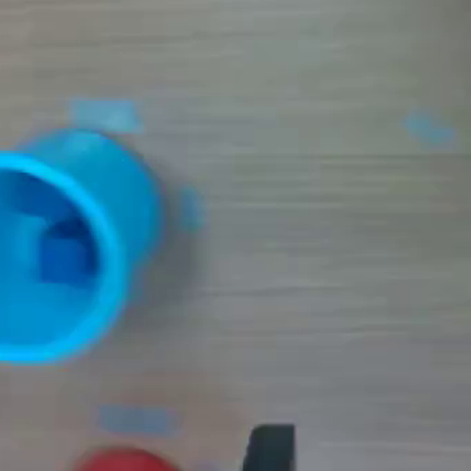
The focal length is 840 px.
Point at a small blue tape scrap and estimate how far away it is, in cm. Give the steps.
Pixel: (118, 116)
Edge pixels: (70, 114), (138, 117)
Size in pixels = sqrt((138 - 70)^2 + (117 - 114)^2) = 68 px
Real size: about 3.4 cm
Distance from the camera = focal length * real size / size in pixels = 840 * 3.4 / 68 = 42.0 cm
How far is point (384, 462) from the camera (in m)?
0.47
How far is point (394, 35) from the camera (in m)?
0.39
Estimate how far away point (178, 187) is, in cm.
42.6
